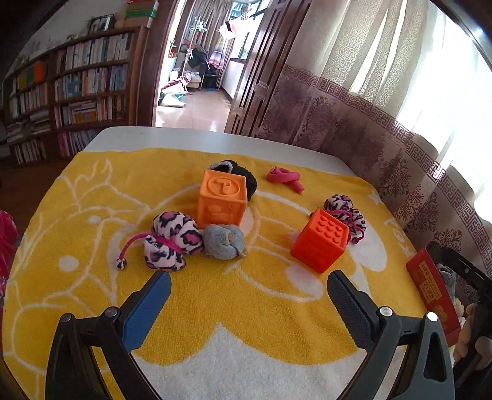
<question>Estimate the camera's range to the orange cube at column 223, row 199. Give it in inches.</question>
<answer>8.0 in</answer>
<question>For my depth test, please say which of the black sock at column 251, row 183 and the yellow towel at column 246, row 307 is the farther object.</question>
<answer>The black sock</answer>
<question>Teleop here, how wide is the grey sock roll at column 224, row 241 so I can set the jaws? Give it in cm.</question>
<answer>4.3 cm</answer>
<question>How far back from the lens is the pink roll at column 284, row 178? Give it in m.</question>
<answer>0.340 m</answer>
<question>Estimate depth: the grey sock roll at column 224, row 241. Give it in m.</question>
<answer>0.175 m</answer>
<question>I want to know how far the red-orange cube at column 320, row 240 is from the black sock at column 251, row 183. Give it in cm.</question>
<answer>12.4 cm</answer>
